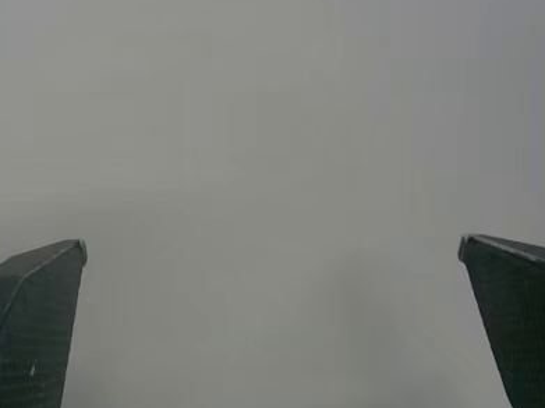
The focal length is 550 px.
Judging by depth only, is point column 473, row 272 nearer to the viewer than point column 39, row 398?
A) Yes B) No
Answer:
B)
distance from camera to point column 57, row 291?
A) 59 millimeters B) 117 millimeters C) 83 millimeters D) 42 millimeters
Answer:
C)
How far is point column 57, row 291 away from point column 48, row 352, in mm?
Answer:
11 millimeters.
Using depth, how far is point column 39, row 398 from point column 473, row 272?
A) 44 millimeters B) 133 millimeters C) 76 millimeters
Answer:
C)
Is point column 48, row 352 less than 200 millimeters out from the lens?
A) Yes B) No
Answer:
A)
